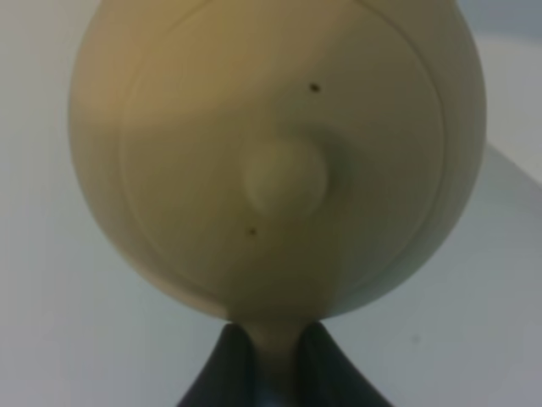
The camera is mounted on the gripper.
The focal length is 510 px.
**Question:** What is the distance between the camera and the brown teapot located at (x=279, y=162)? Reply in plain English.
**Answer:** Estimated at 8.9 cm.

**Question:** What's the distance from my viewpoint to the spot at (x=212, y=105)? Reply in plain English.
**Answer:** The depth is 8.8 cm.

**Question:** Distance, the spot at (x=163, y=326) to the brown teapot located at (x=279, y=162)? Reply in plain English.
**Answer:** Somewhere around 20.6 cm.

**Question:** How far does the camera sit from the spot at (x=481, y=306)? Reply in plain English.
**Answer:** Roughly 28.6 cm.

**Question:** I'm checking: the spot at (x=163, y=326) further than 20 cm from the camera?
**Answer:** Yes

